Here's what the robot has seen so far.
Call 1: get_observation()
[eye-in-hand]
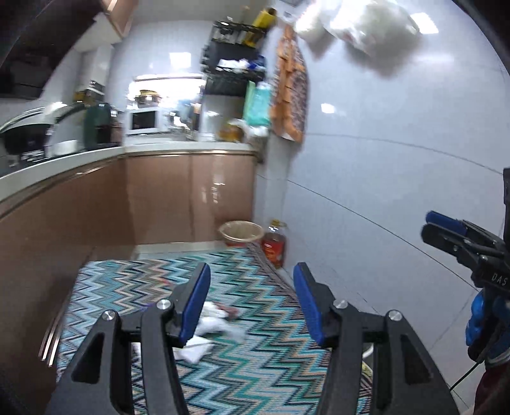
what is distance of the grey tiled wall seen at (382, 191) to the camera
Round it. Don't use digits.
Twenty-three inches
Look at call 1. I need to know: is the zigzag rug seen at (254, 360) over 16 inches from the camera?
No
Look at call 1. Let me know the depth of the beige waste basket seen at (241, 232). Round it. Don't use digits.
Fifty-three inches
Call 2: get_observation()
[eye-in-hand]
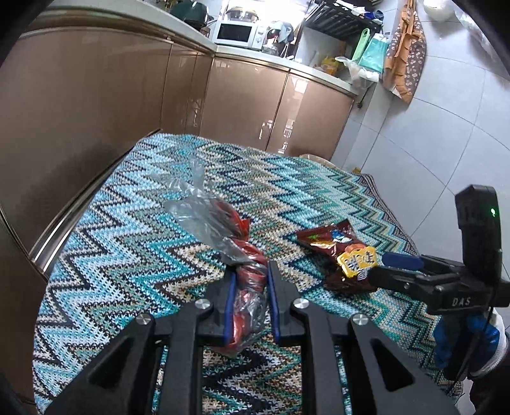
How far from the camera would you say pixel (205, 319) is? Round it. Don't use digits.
Three inches
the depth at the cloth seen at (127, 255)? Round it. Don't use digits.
Seven inches
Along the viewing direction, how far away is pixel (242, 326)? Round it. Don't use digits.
Three inches
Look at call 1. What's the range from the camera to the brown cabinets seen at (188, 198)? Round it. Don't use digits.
Fifty-one inches
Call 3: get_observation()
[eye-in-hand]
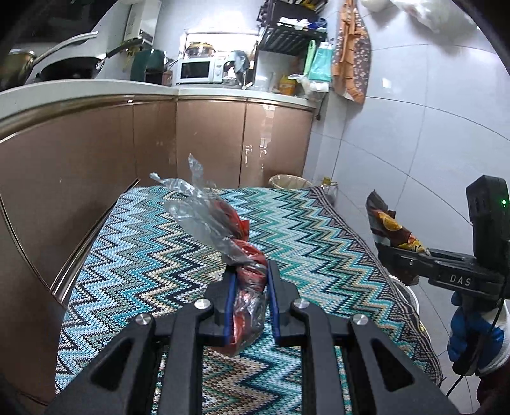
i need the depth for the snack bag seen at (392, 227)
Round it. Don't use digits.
Six inches
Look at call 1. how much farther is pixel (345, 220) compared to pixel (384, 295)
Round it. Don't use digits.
Eight inches
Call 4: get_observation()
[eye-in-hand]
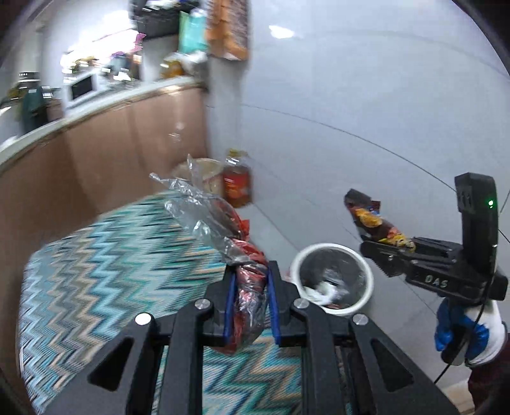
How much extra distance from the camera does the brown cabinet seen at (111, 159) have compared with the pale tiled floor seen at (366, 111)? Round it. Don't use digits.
Twenty-two inches
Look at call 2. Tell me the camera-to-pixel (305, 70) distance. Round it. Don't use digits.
Thirty-five inches
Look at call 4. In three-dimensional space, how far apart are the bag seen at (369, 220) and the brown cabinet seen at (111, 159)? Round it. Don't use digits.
Fifty-one inches
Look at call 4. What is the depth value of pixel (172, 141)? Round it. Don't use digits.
Forty-three inches
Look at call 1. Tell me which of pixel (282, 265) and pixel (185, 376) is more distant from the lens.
Pixel (282, 265)
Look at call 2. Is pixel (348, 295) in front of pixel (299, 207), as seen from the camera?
Yes
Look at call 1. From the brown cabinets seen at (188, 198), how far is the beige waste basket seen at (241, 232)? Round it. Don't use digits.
Seventeen inches
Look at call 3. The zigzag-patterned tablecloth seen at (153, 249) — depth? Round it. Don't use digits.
Thirteen inches
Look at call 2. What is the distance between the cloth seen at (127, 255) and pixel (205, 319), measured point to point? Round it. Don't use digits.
Six inches
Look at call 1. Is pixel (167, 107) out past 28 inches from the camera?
Yes
